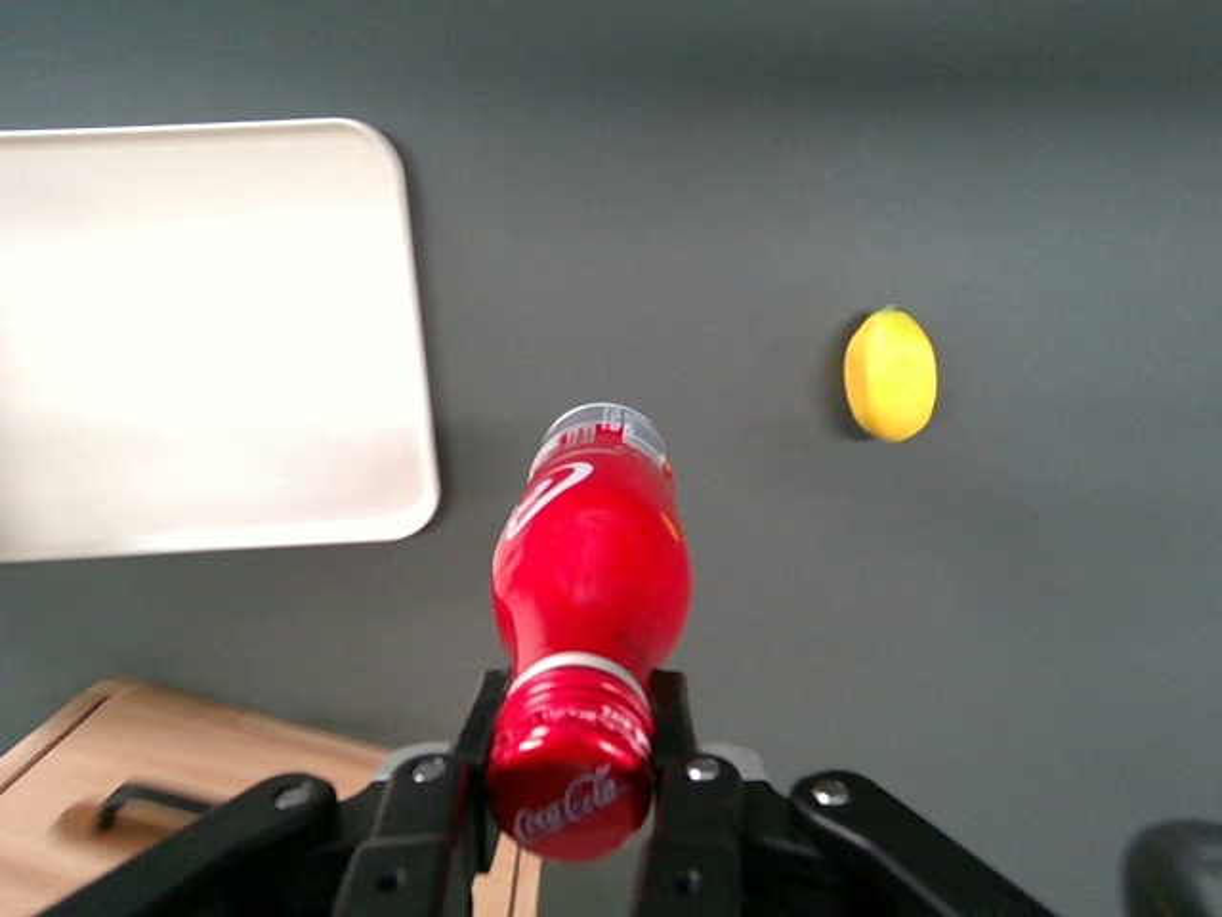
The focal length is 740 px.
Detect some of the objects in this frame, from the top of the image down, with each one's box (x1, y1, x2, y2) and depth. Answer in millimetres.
white tray: [0, 120, 439, 562]; 469 mm
yellow lemon: [844, 306, 938, 443]; 452 mm
wooden drawer box: [0, 680, 540, 917]; 434 mm

